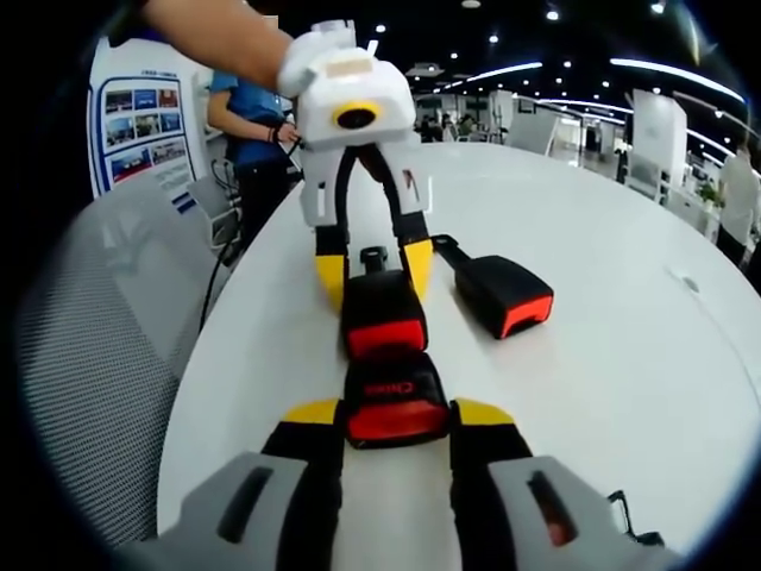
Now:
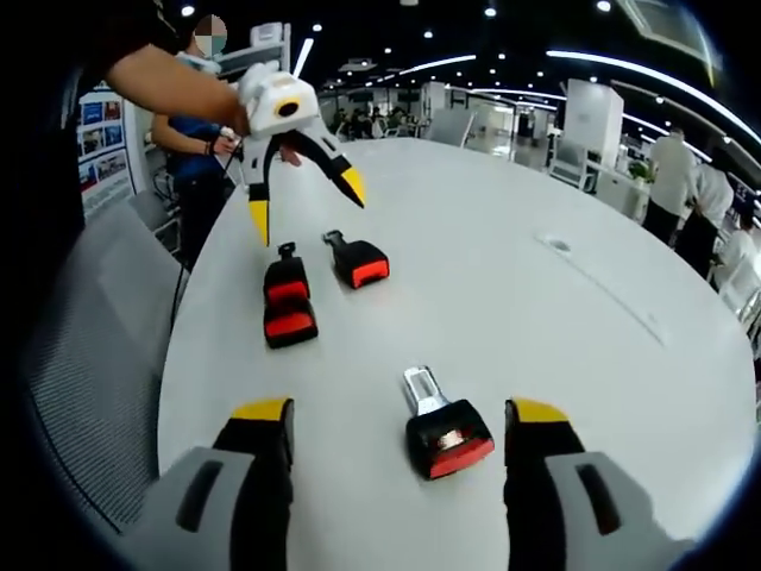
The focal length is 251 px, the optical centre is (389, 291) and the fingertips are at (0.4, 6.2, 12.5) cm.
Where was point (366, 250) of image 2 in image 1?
[518, 276]
